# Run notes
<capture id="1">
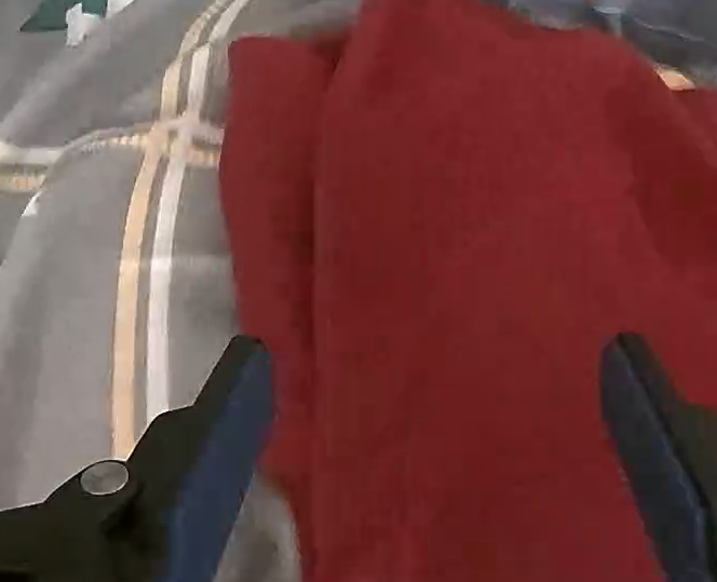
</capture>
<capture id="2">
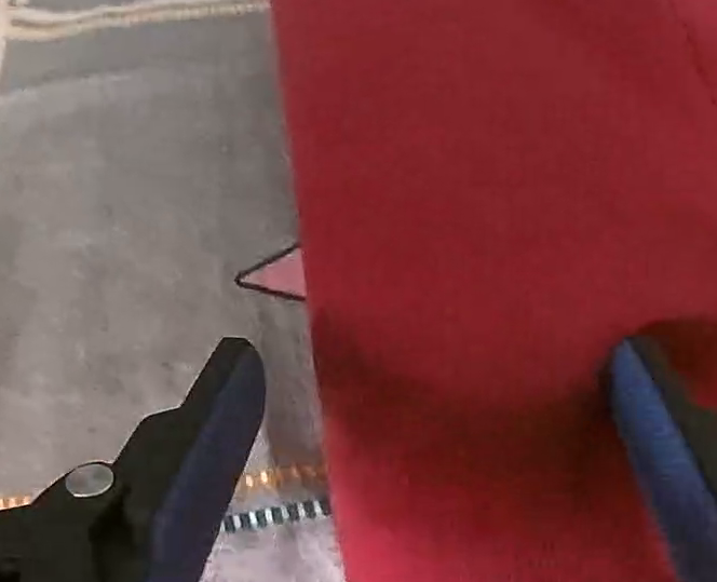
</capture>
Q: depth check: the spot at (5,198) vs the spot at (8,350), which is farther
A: spot at (5,198)
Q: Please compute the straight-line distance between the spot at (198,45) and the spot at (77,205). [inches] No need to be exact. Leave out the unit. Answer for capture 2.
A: 4
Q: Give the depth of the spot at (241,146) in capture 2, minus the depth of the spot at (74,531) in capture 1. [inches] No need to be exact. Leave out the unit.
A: 6
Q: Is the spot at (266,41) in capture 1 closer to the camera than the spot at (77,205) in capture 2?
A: no
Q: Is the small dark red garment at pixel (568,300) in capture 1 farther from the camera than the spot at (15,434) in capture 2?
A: yes
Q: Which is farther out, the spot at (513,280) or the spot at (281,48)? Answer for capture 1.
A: spot at (281,48)
